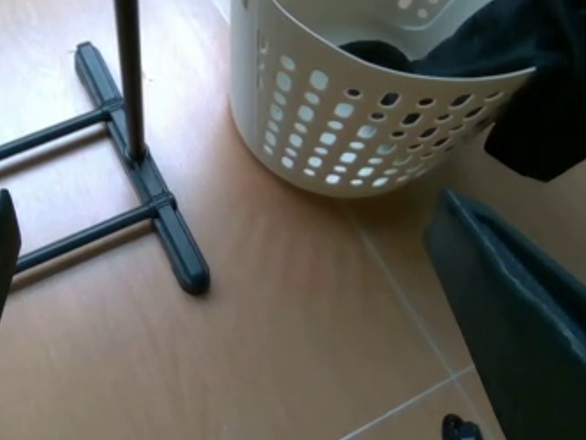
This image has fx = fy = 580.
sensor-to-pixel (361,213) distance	78.3 cm
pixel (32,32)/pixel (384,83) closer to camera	Pixel (384,83)
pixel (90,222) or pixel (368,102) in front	Pixel (368,102)
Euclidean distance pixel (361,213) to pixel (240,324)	22.3 cm
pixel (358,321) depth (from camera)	72.4 cm
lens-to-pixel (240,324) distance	68.5 cm
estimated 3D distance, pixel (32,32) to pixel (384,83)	53.1 cm
